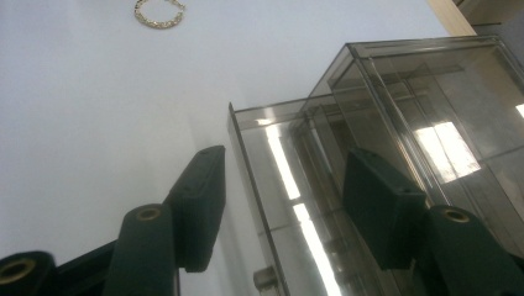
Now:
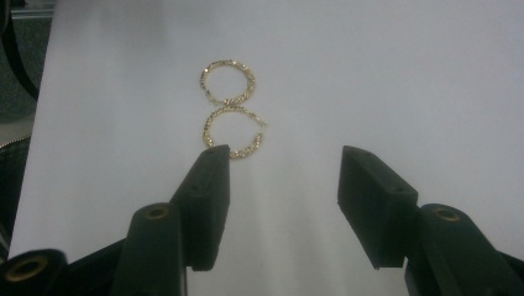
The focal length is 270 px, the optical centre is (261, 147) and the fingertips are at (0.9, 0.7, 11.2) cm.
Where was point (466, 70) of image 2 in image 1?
out of view
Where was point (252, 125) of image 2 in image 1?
[174, 7]
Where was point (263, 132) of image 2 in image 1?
[183, 12]
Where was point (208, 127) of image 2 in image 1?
[138, 7]
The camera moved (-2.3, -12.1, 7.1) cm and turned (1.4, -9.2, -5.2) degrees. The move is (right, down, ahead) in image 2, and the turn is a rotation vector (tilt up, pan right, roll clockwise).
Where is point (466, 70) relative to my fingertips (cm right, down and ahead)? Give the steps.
In image 1: out of view, so can't triangulate
Estimated depth: about 26.4 cm
Right of the camera: about 20.3 cm
Down from the camera: about -7.7 cm
Offset = (right, down, depth) - fingertips = (20.3, -7.7, 26.4) - (0.9, 0.7, 11.2) = (19.4, -8.4, 15.2) cm
Is that point where the fingertips would close? no
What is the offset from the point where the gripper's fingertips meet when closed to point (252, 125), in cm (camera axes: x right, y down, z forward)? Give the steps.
In image 1: (174, 7)
Lens distortion: small
Without the rotation = (174, 7) rotated by (-1.4, 9.2, 5.2) degrees = (233, 15)
Shift in y = 15 - 125 = -110 px
Pixels from centre = 15 - 147 = -132 px
Depth = (focal length * move down - pixels from centre * move ahead) / shift = (270 * (-12.1) - (-132) * 7.1) / (-110) = (-3267 - (-937.2)) / (-110) = -2329.8 / (-110) = 21.2 cm
Right of the camera = (x - centre x) * depth / focal length = (252 - 261) * 21.2 / 270 = -0.7 cm
Down from the camera = (y - centre y) * depth / focal length = (125 - 147) * 21.2 / 270 = -1.7 cm
Offset = (right, down, depth) - fingertips = (-0.7, -1.7, 21.2) - (0.9, 0.7, 11.2) = (-1.6, -2.4, 10.0) cm
Is that point where the fingertips would close? no
